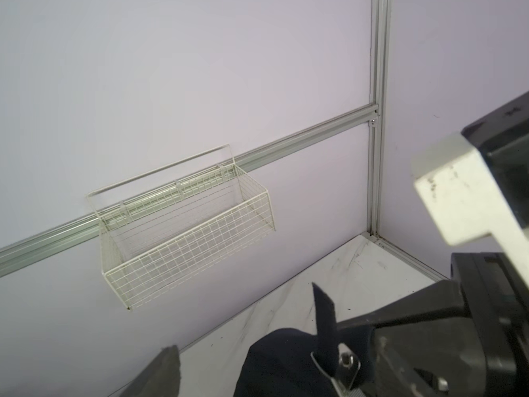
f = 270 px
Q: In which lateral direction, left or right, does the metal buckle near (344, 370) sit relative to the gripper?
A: right
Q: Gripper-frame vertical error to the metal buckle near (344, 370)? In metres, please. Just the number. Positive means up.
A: -0.041
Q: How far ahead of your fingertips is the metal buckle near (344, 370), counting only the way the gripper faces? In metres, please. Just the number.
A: 0.025
